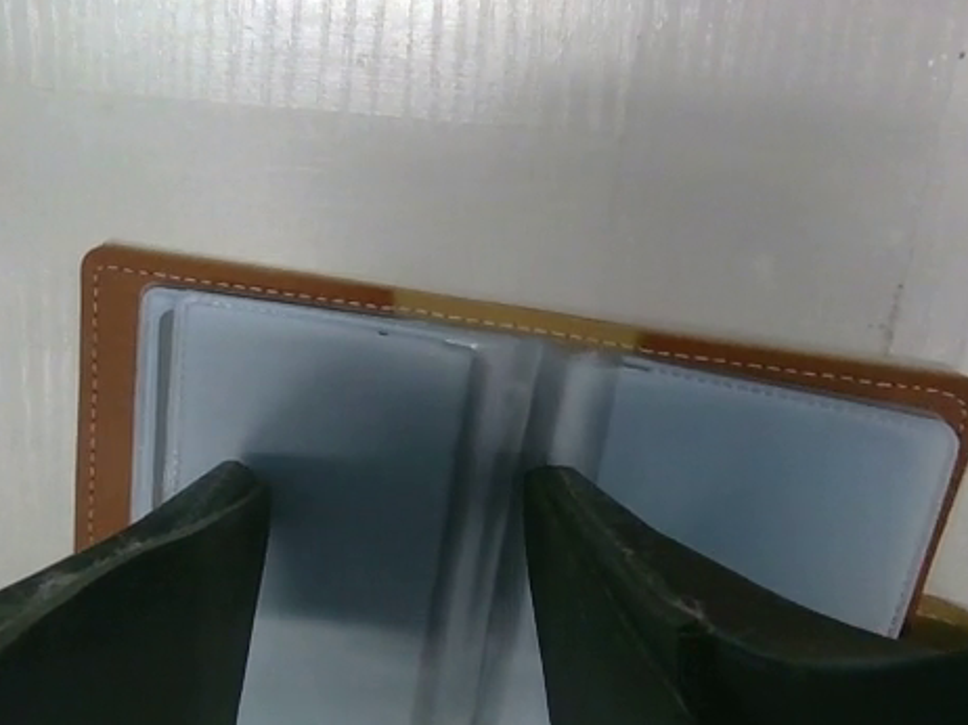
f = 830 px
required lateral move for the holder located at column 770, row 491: right
